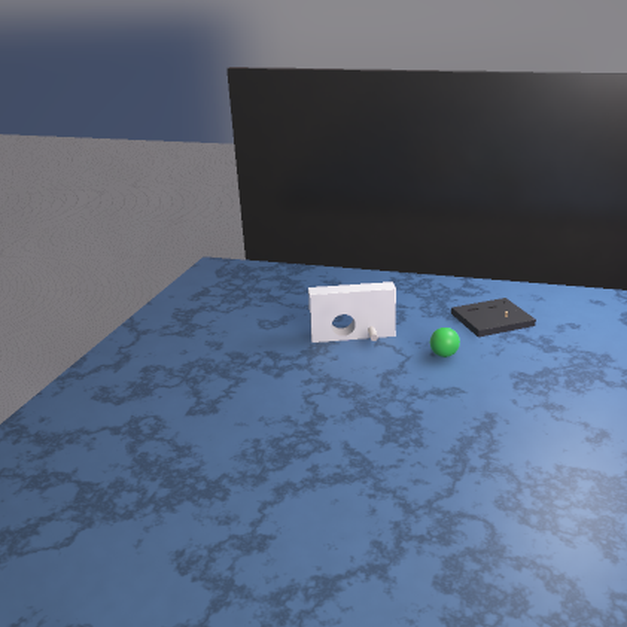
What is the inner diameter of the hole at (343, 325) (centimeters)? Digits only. 3.6
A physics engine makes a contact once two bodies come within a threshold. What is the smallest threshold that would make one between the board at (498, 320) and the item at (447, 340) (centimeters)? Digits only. 5.9
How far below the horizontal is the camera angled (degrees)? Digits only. 26
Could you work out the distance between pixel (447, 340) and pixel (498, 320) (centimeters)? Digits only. 14.0
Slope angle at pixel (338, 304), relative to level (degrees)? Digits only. 90
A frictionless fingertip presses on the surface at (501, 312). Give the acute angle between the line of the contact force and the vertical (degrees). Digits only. 2
